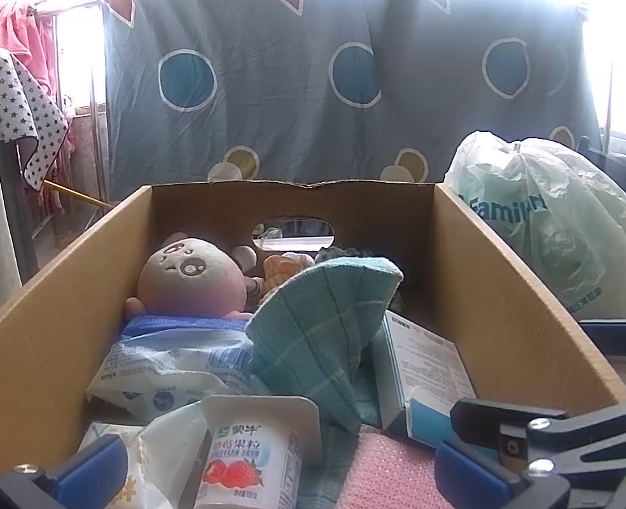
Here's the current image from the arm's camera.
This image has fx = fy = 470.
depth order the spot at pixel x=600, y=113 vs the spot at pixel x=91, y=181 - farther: spot at pixel x=91, y=181
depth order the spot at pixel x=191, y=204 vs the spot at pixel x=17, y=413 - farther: spot at pixel x=191, y=204
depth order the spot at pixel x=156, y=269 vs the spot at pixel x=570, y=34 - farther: spot at pixel x=570, y=34
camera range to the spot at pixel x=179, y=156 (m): 1.60
